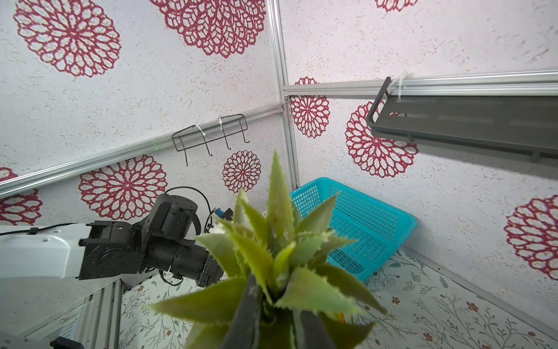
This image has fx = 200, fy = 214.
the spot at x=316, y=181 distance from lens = 29.8in
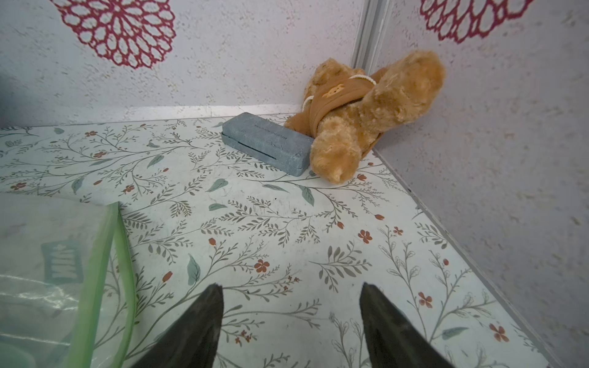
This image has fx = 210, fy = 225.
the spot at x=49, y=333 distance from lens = 6.5in
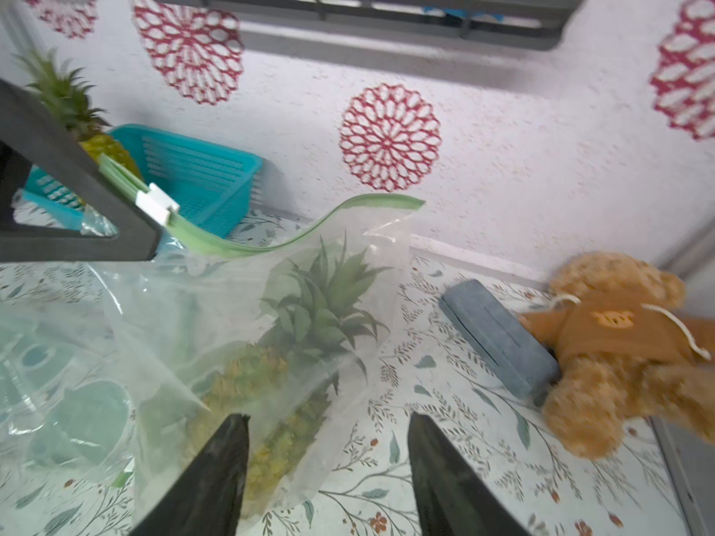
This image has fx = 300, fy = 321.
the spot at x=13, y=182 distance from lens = 4.0in
